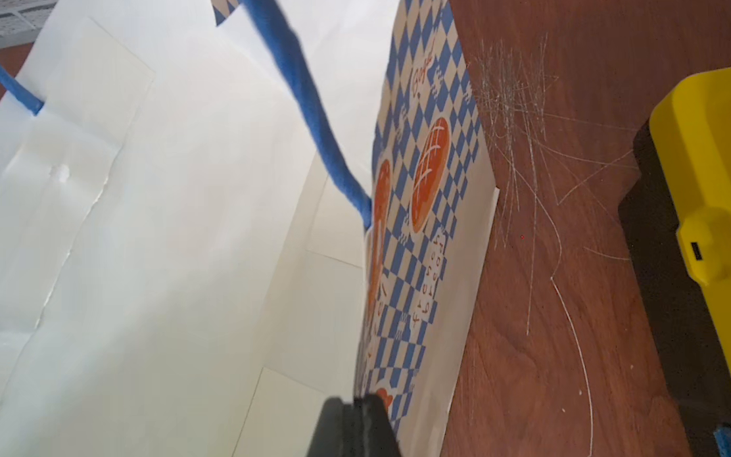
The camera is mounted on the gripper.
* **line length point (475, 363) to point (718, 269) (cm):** 18
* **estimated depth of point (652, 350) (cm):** 32
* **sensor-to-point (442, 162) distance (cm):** 18
